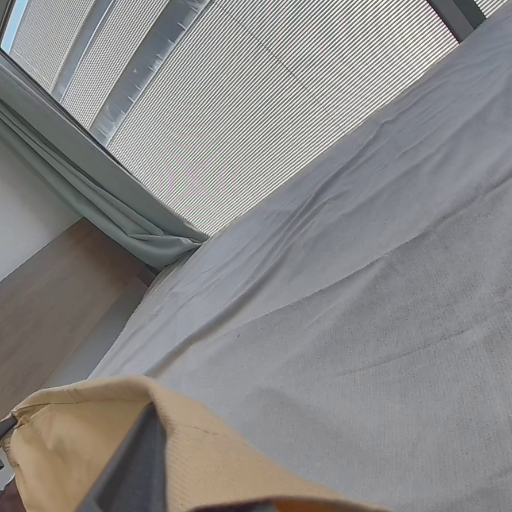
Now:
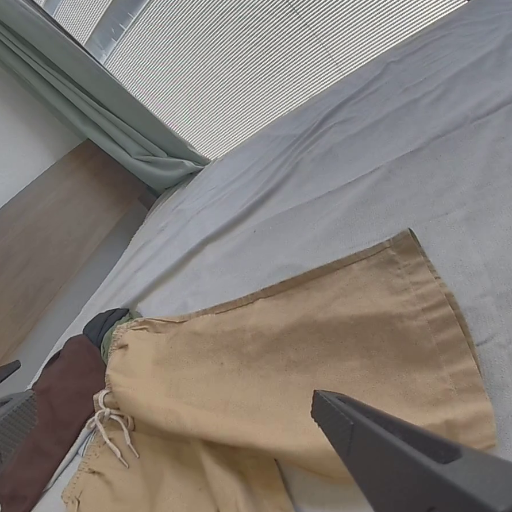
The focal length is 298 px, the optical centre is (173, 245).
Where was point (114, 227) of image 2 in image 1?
[111, 307]
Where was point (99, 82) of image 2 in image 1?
[93, 161]
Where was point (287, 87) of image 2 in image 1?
[282, 157]
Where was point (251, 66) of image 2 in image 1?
[243, 138]
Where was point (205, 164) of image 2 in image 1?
[202, 241]
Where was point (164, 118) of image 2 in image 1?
[160, 194]
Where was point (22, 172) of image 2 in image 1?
[17, 251]
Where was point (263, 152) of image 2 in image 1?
[257, 231]
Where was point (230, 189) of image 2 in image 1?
[222, 274]
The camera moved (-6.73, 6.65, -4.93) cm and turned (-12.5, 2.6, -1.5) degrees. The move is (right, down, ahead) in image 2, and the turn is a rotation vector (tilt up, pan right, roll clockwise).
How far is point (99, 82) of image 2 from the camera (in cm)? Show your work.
Same point in image 1: (93, 161)
Lens distortion: too large to triangulate
Depth ≈ 117.0 cm
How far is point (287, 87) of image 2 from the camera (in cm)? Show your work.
Same point in image 1: (282, 157)
Lens distortion: too large to triangulate
Depth ≈ 101.6 cm
